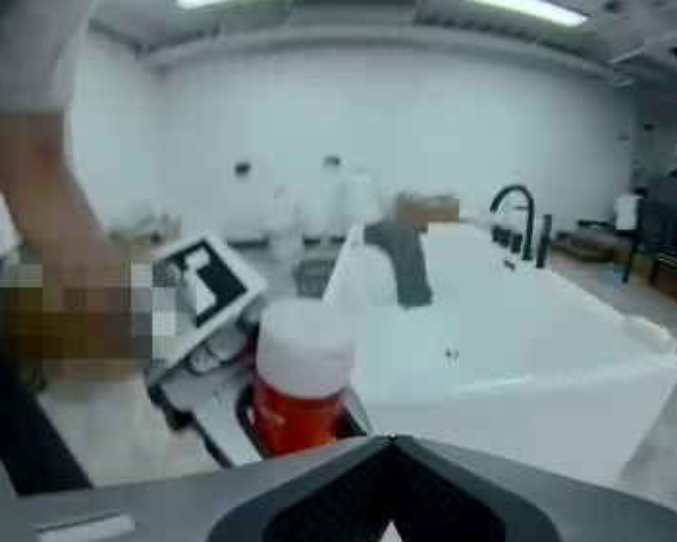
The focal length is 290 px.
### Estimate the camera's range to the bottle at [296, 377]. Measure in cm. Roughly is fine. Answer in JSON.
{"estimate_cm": 15}

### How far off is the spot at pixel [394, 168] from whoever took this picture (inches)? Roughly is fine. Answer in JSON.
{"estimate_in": 130}

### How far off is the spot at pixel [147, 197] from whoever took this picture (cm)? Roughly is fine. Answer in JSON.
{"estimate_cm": 366}

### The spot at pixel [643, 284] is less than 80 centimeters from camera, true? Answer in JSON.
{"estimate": false}

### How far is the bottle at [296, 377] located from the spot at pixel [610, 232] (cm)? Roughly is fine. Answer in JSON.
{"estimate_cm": 450}

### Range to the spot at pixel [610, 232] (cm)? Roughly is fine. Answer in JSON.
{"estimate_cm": 284}

